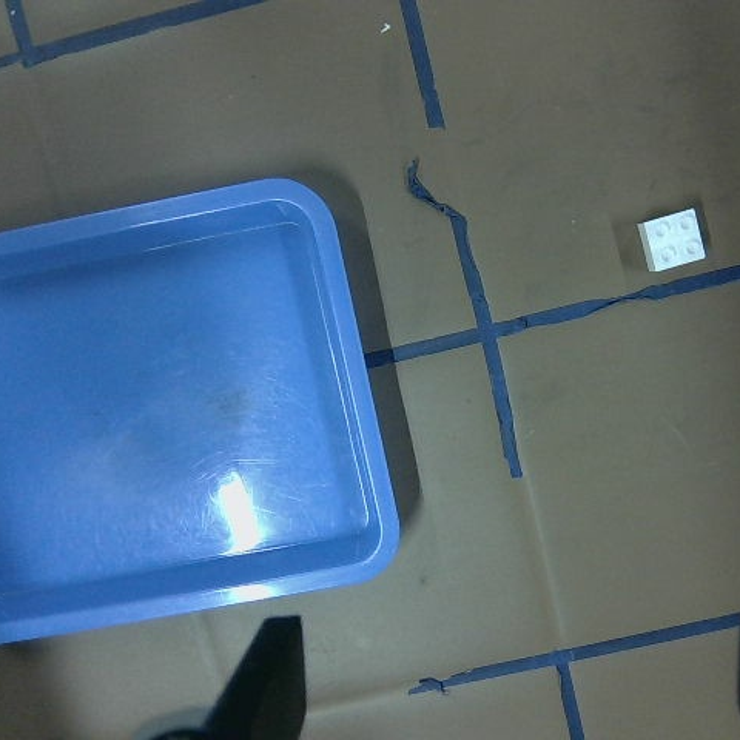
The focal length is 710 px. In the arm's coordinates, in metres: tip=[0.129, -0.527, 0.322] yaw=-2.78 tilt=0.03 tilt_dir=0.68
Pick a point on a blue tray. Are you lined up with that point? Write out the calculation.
Blue tray: at (174, 446)
Spot straight below the gripper: (497, 406)
Gap right in the picture ≈ -0.223 m
Gap up in the picture ≈ -0.025 m
Picture right, in the arm's axes = (cos(yaw), sin(yaw)) = (cos(-2.78), sin(-2.78)) = (-0.935, -0.354)
Picture up, in the arm's axes = (-sin(yaw), cos(yaw)) = (0.354, -0.935)
Move = gap right · picture right + gap up · picture up = -0.223 · (-0.935, -0.354) + (-0.025) · (0.354, -0.935) = (0.200, 0.102) m
Goal = tip + move = (0.129, -0.527) + (0.200, 0.102) = (0.329, -0.425) m
Distance to move = √(0.200² + 0.102²) = 0.225 m
Lined up (within 0.02 m)? 0.225 ≥ 0.02, so no
